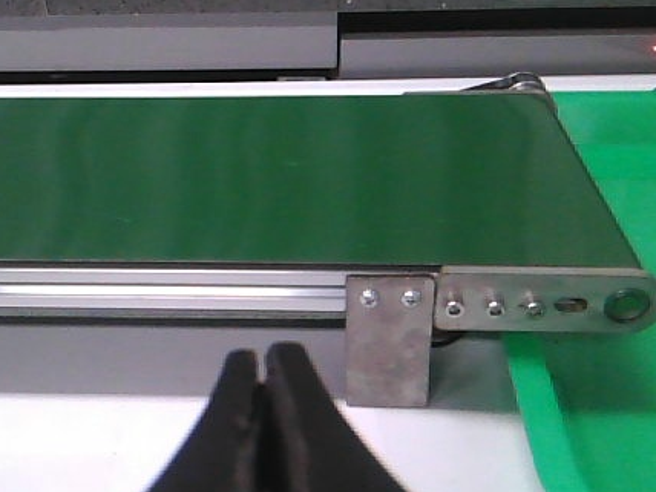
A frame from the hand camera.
- Relative to the gripper, how far over to the left or right is the green tray near (639, 420) (inches)? Tell me briefly.
- 5.7 inches right, roughly.
- How far is the green tray near (639, 420) beyond where the jaws currently end, along the gripper axis (inches)? Tell me briefly.
- 6.0 inches ahead.
